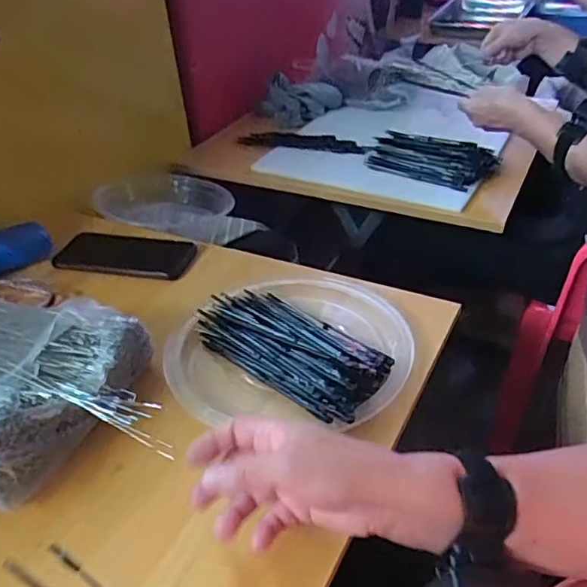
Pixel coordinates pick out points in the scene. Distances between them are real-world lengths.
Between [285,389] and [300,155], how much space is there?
0.617 metres

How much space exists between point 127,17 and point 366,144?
0.431 metres

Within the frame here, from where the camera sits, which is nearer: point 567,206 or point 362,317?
point 362,317

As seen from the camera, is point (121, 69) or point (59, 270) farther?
point (121, 69)

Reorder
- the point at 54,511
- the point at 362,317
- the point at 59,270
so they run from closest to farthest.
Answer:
the point at 54,511 → the point at 362,317 → the point at 59,270

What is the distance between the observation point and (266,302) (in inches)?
23.84

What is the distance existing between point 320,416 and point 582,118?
62.6cm

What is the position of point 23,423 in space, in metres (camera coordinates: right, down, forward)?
(-0.199, 0.098, 0.424)

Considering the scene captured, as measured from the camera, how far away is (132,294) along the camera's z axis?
665mm

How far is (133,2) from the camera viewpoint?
3.114 ft

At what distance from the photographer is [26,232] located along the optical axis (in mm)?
723

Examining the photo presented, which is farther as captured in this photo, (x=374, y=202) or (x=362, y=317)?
(x=374, y=202)

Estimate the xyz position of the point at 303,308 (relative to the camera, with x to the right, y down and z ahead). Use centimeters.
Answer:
(1.2, 1.8, 61.2)

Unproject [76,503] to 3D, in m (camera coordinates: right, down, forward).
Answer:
(-0.169, 0.165, 0.438)

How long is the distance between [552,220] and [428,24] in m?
1.028

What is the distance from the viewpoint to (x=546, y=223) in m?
0.888

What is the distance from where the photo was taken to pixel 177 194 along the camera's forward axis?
972 mm

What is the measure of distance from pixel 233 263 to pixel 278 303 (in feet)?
0.378

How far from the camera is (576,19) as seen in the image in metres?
1.805

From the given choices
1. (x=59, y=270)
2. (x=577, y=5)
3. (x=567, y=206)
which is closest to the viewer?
(x=59, y=270)

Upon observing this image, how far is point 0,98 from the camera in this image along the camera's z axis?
1.023m

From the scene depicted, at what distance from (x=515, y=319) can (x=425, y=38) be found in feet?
3.037

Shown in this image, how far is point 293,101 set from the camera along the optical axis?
118.3 centimetres
